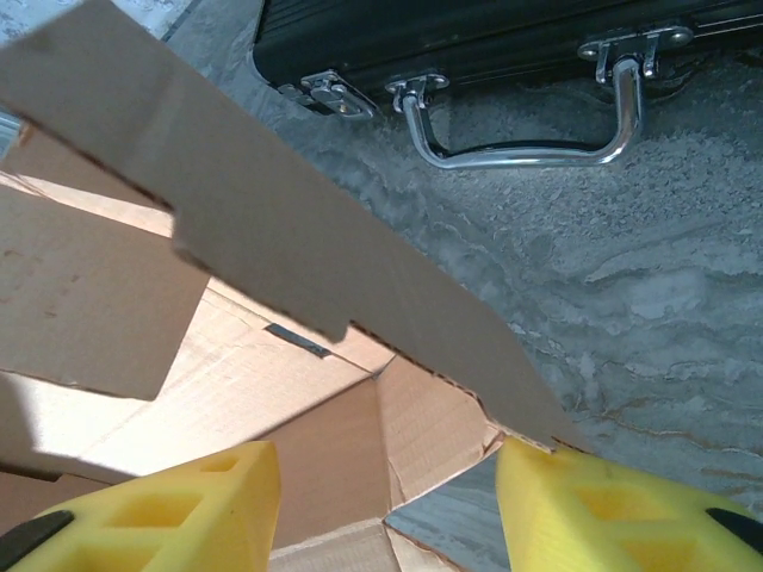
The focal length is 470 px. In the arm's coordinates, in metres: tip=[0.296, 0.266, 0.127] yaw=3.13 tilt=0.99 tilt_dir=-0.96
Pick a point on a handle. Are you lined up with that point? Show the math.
Handle: at (520, 154)
Where the gripper would land if lowered vertically: (447, 457)
Gap right in the image: about -0.004 m
Gap up in the image: about 0.118 m
Image right, in the arm's axes = (cos(yaw), sin(yaw)) = (cos(3.13), sin(3.13)) = (-1.000, 0.012)
Image up, in the arm's axes = (-sin(yaw), cos(yaw)) = (-0.012, -1.000)
Move = gap right * image right + gap up * image up = -0.004 * (-1.000, 0.012) + 0.118 * (-0.012, -1.000) = (0.003, -0.118) m
Target = tip + move = (0.296, 0.266) + (0.003, -0.118) = (0.299, 0.148) m
Distance to move = sqrt(0.003^2 + (-0.118)^2) = 0.118 m
Lined up (within 0.02 m)? 0.118 >= 0.02, so no
